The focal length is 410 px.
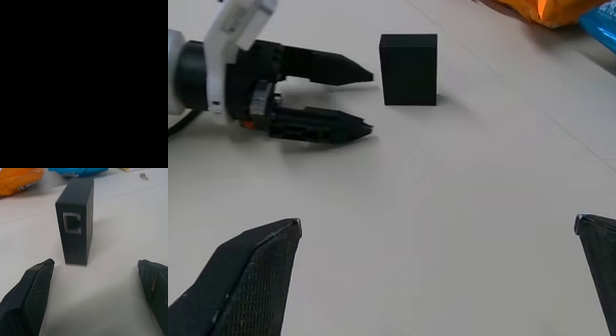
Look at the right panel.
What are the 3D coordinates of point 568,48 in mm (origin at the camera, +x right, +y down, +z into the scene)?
(175, -118, 408)

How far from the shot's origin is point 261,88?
296mm

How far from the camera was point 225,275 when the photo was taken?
6.9 cm

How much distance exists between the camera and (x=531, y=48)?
0.412m

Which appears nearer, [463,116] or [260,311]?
[260,311]

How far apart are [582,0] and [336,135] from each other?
27.9 centimetres

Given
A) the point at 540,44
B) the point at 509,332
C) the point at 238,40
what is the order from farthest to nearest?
the point at 540,44
the point at 238,40
the point at 509,332

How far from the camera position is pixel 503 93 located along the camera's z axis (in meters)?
0.361

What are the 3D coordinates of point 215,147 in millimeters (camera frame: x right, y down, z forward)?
(-138, -16, 323)

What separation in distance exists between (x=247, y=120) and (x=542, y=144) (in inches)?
8.68

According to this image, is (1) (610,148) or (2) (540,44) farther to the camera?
(2) (540,44)

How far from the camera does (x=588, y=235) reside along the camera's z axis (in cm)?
9.7

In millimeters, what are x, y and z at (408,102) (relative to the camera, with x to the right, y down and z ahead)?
(14, -55, 349)

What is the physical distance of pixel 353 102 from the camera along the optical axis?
14.08 inches

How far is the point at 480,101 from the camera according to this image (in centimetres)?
35.5

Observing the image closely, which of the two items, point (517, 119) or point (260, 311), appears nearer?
point (260, 311)

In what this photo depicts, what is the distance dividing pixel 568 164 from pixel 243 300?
271mm

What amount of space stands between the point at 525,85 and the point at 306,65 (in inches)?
7.54

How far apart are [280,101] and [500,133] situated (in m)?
0.171

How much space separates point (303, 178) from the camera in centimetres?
29.6

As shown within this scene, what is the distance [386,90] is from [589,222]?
0.260 meters

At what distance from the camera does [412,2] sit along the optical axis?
51.1cm

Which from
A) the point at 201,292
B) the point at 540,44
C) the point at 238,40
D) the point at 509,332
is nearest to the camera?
the point at 201,292
